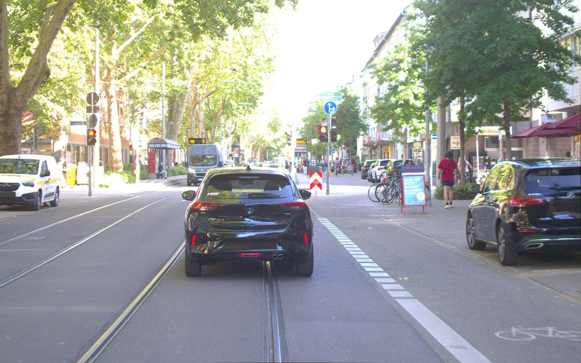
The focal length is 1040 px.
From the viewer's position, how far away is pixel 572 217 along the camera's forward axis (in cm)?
1464

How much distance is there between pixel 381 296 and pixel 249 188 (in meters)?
2.33

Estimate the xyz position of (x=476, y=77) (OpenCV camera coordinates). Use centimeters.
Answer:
(545, -288, 3002)

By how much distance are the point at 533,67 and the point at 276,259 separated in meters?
18.7

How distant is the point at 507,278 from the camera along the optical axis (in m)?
14.1

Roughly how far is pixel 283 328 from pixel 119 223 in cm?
1622

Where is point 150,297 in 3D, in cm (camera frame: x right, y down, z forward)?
(-156, 135, 1176)

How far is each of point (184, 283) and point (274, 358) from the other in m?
4.99

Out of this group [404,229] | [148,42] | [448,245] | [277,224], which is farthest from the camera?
[148,42]

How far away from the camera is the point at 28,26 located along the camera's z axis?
154 feet

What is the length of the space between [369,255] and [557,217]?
360cm

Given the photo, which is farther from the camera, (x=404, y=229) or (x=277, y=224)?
(x=404, y=229)

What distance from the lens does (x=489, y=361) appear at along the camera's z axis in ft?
26.9

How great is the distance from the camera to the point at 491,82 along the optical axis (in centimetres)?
3204

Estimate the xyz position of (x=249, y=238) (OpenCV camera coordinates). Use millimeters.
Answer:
(-486, 742, 12814)

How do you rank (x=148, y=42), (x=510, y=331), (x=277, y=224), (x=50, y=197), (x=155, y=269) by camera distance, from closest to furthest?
(x=510, y=331) → (x=277, y=224) → (x=155, y=269) → (x=50, y=197) → (x=148, y=42)

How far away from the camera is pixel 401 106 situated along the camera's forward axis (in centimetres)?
6093

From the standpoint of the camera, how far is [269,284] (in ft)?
42.7

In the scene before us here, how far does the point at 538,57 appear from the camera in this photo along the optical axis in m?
30.9

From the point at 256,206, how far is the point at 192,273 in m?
1.20

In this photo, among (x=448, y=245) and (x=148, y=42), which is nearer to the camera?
(x=448, y=245)

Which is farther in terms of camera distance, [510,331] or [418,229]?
[418,229]

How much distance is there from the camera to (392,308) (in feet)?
36.1
